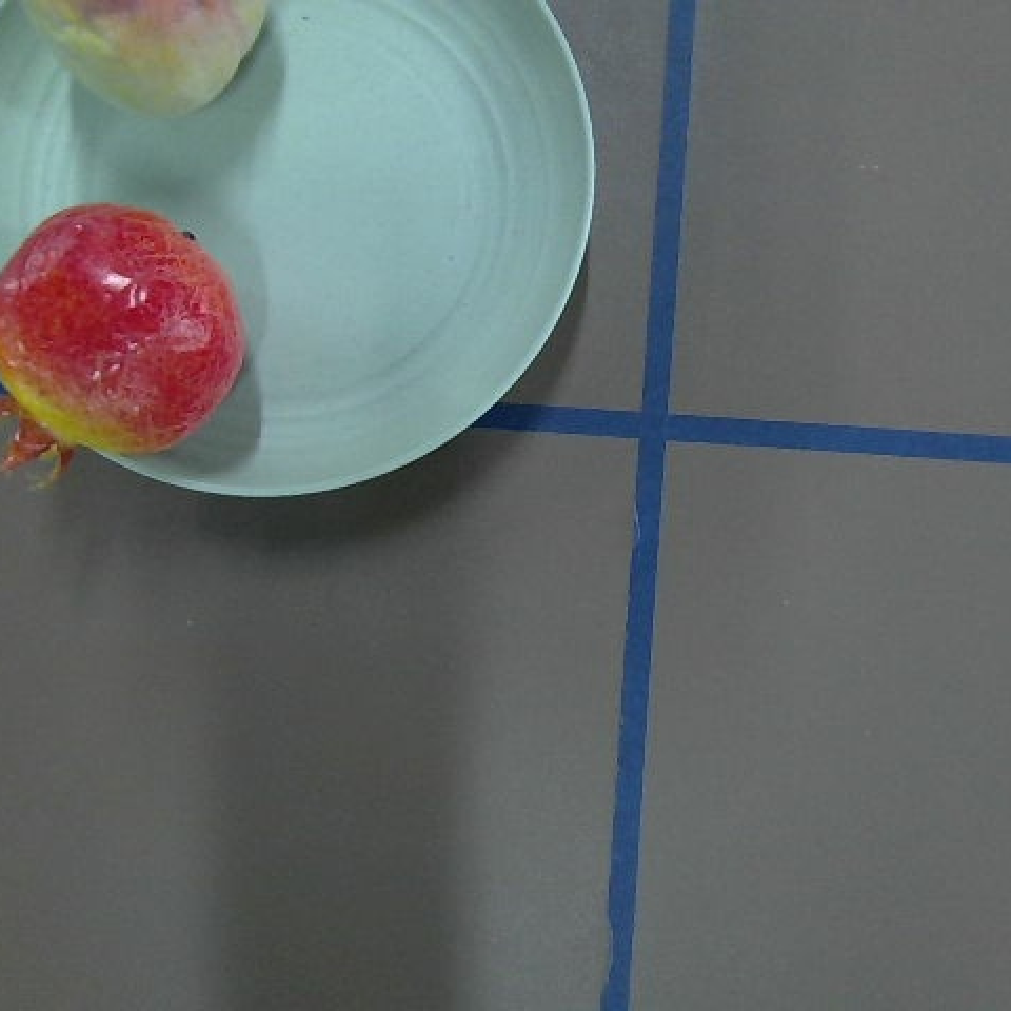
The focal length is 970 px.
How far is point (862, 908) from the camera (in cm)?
36.5
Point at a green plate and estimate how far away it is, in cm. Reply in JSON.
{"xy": [386, 180], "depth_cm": 36.9}
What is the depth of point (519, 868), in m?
0.364
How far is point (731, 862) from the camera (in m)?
0.366
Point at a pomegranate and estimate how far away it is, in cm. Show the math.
Location: (110, 314)
Opposite edges: (67, 208), (130, 451)
Span in pixels = √((130 - 67)² + (451 - 208)²) = 251 px
Real span ≈ 7.7 cm
Depth = focal length × real span / span in pixels = 970 × 7.7 / 251 = 29.8 cm
